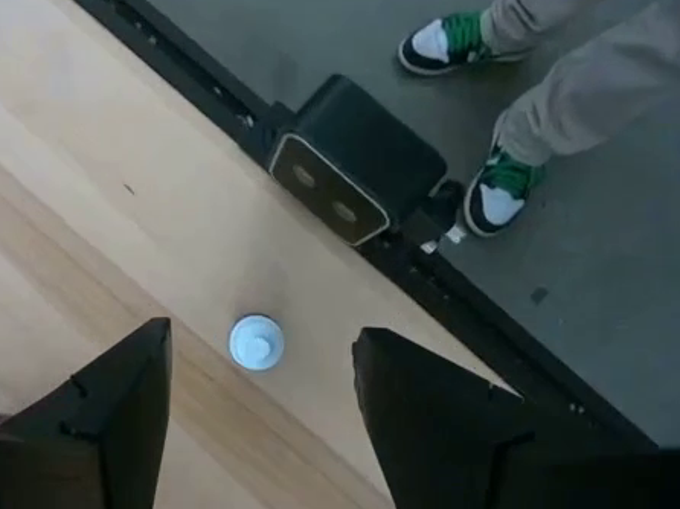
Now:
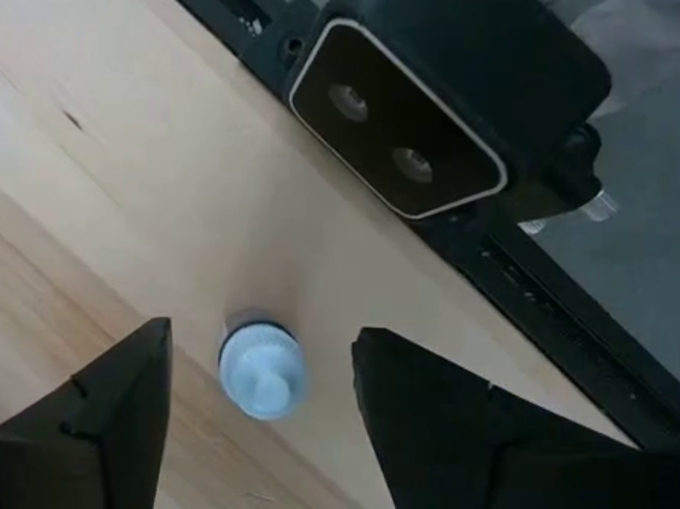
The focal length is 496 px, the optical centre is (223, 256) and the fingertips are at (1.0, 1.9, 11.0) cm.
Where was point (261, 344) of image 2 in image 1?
[251, 324]
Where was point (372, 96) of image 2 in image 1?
[315, 174]
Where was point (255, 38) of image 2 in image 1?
[248, 128]
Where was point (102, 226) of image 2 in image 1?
[148, 257]
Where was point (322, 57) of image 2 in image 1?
[284, 152]
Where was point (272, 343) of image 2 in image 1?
[259, 323]
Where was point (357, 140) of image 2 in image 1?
[312, 197]
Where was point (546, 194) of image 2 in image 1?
[430, 224]
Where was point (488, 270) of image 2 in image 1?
[414, 279]
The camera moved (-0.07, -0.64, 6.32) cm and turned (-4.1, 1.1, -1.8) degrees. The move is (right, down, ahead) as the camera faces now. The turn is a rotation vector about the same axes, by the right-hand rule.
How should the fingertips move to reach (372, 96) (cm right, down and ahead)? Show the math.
Same point in image 1: (315, 174)
Lens distortion: small
Corrected for the turn = (315, 174) rotated by (4.1, -1.1, 1.8) degrees = (310, 140)
Disparity in x = 310 - 372 = -62 px
Pixels from centre = 310 - 223 = 87 px
Depth = (focal length × move right - pixels from centre × move ahead) / disparity = (496 × (-0.07) - 87 × 6.32) / (-62) = (-34.72 - 549.84) / (-62) = -584.56 / (-62) = 9.4 cm
Right of the camera = (x - centre x) × depth / focal length = (372 - 223) × 9.4 / 496 = 2.8 cm
Down from the camera = (y - centre y) × depth / focal length = (96 - 256) × 9.4 / 496 = -3.0 cm
From the fingertips = (right, down, depth) - fingertips = (2.8, -3.0, 9.4) - (1.0, 1.9, 11.0) = (1.8, -4.9, -1.6) cm
Is that point where the fingertips would close? no
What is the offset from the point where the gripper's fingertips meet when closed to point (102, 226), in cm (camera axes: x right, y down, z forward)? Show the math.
Same point in image 1: (148, 257)
Lens distortion: small
Corrected for the turn = (148, 257) rotated by (4.1, -1.1, 1.8) degrees = (139, 219)
Disparity in x = 139 - 102 = 37 px
Pixels from centre = 139 - 223 = -84 px
Depth = (focal length × move right - pixels from centre × move ahead) / disparity = (496 × (-0.07) - (-84) × 6.32) / 37 = (-34.72 - (-530.88)) / 37 = 496.16 / 37 = 13.4 cm
Right of the camera = (x - centre x) × depth / focal length = (102 - 223) × 13.4 / 496 = -3.3 cm
Down from the camera = (y - centre y) × depth / focal length = (226 - 256) × 13.4 / 496 = -0.8 cm
From the fingertips = (right, down, depth) - fingertips = (-3.3, -0.8, 13.4) - (1.0, 1.9, 11.0) = (-4.3, -2.7, 2.4) cm
Is that point where the fingertips would close? no
